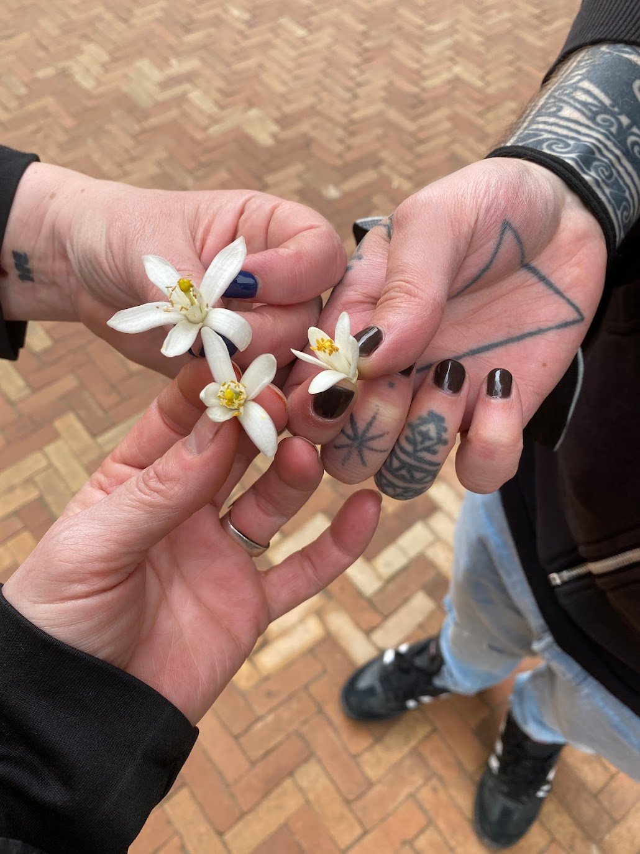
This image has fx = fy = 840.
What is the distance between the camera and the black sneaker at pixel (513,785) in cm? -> 121
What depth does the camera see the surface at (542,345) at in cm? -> 87
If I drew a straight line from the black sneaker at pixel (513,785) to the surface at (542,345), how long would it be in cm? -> 69
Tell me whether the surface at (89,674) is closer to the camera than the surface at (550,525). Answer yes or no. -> yes
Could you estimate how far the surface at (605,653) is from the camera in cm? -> 87
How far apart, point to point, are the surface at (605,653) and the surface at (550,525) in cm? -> 14
